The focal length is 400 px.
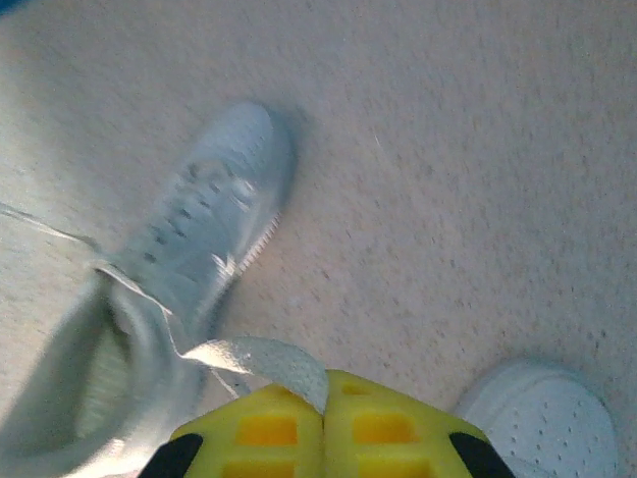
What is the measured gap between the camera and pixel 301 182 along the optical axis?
334mm

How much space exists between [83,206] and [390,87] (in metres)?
0.293

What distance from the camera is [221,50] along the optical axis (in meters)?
0.389

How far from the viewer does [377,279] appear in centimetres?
30.2

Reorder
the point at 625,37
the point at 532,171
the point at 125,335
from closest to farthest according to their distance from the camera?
the point at 125,335 < the point at 532,171 < the point at 625,37

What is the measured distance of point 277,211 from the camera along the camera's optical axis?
31.4cm

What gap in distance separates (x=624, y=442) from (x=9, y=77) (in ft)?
2.012

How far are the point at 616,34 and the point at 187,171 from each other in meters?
0.381

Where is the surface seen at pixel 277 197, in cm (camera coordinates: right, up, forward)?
(-3.1, 3.2, 30.6)

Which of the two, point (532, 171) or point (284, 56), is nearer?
point (532, 171)

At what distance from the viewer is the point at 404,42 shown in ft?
1.208

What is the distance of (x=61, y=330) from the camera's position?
0.226 metres

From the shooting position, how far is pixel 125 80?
0.391 metres

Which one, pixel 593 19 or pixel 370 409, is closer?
pixel 370 409

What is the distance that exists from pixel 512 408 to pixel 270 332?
0.543ft

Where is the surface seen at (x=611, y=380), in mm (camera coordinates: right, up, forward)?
(196, -95, 263)

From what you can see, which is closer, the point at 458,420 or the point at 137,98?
the point at 458,420

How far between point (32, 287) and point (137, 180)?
12.4 cm

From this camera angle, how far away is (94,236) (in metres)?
0.339

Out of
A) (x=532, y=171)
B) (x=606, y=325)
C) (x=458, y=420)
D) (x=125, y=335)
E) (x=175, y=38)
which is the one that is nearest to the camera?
(x=458, y=420)

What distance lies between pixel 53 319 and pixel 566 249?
40.3cm

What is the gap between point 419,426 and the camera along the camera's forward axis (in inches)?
2.57

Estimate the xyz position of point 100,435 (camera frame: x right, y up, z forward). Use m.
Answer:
(-0.113, -0.102, 0.205)
